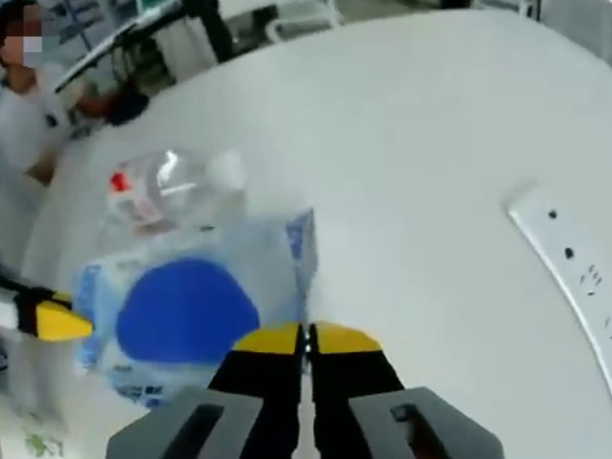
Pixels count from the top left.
The distance from the camera to pixel <98, 48> comes out to 12 inches.
Out of pixel <491, 164> and pixel <183, 50>, the one further from the camera is pixel <183, 50>.
Straight-line distance, pixel <90, 258> to pixel <93, 316>: 3 inches.
From where the picture was taken, pixel <521, 299> is about 5 inches away.
The vector from pixel <491, 164> to pixel <183, 50> has a length of 66 inches.
When pixel <119, 378> and pixel <90, 258> are compared by distance to the camera, the closer is pixel <119, 378>.
